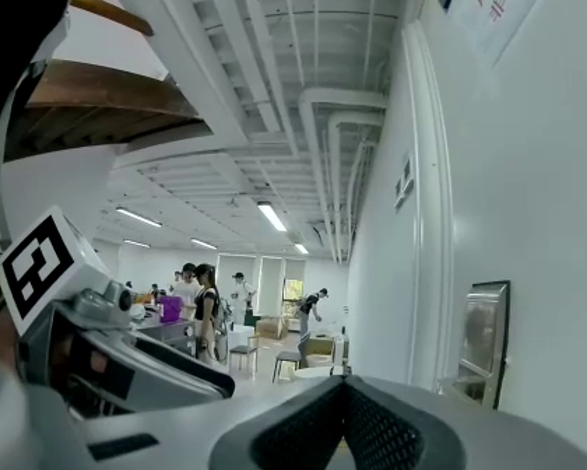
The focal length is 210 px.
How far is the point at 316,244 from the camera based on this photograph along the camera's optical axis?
3671 millimetres

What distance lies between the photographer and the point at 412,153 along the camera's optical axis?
1.695 feet

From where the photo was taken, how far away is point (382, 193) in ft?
3.592

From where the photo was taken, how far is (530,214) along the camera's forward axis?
0.408 ft

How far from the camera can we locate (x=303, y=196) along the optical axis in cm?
296.3

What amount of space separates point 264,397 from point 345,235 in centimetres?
316.2

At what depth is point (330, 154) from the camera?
1.730 m

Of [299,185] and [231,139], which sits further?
[299,185]

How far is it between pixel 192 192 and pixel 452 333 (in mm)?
3491

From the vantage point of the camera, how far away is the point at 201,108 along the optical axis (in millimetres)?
1446

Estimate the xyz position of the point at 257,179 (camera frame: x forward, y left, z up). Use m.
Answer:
(2.842, 0.469, 0.716)

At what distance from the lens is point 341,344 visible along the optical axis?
275.0 centimetres

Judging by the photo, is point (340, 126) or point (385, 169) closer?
point (385, 169)

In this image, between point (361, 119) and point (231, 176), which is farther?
point (231, 176)

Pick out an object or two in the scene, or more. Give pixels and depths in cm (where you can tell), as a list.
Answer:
- hall (201, 300)
- silver lock plate (484, 339): 15.2 cm

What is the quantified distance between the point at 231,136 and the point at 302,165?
0.842 m

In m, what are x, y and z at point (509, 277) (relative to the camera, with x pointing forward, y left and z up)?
(0.143, -0.219, -0.035)

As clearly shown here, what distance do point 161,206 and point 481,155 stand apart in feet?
13.940
